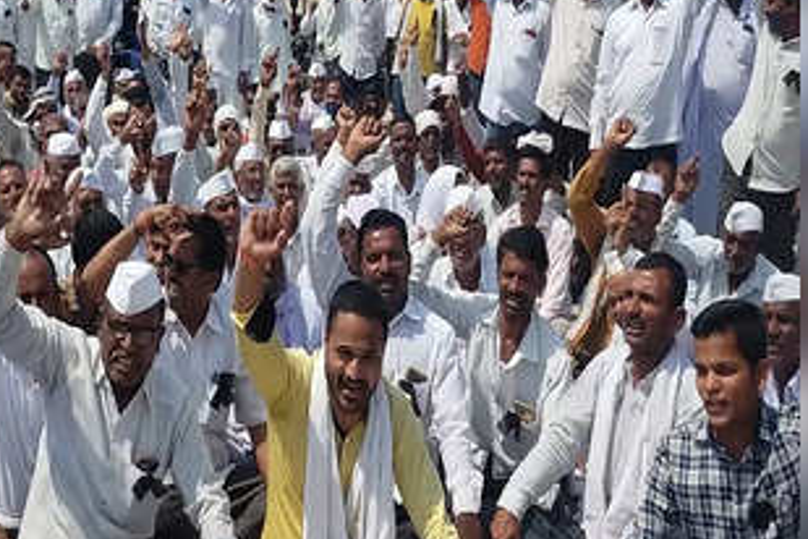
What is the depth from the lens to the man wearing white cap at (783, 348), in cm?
397.9
